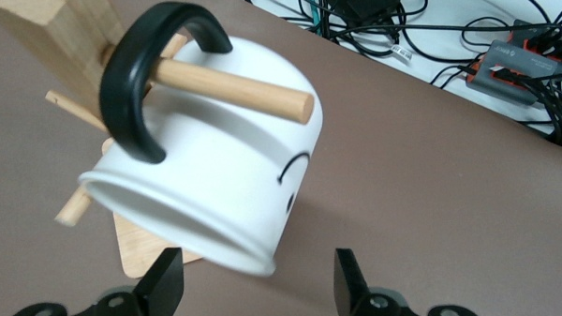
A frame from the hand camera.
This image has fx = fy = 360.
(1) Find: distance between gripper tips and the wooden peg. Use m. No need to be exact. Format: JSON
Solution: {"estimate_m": 0.09}
